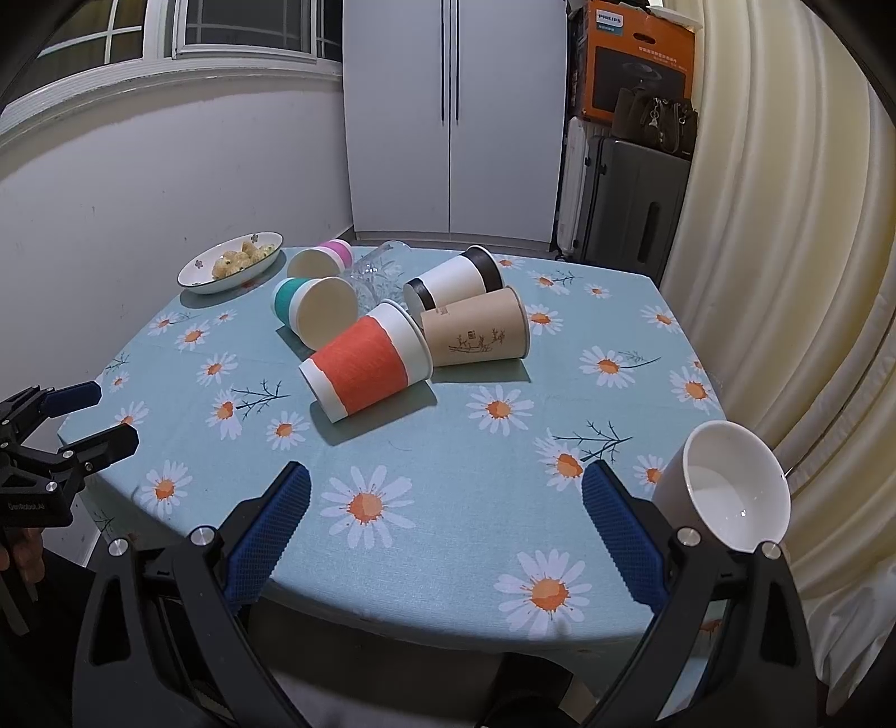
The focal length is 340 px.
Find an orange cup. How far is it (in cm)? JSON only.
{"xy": [367, 367], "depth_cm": 25.2}
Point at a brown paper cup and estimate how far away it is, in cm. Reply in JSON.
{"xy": [476, 335], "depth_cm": 29.0}
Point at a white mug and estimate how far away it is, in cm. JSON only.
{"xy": [723, 488], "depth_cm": 19.1}
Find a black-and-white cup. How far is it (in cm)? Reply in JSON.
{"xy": [457, 280], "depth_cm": 34.2}
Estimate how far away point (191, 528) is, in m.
0.189
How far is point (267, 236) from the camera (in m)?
0.545
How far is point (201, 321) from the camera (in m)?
0.400
